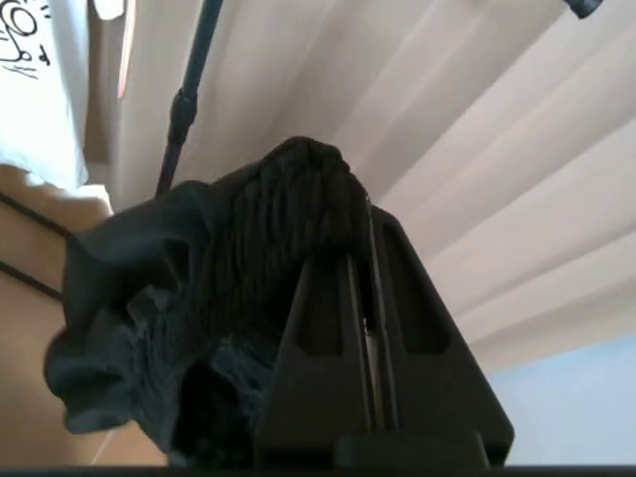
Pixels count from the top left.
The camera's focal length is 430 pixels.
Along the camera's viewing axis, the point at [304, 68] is 78.6 cm out.
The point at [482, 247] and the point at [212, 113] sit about 62.4 cm from each other.
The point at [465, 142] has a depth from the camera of 72.8 cm.
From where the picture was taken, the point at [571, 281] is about 91.3 cm away.
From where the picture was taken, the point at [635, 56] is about 55.2 cm away.
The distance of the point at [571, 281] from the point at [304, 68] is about 70.7 cm.
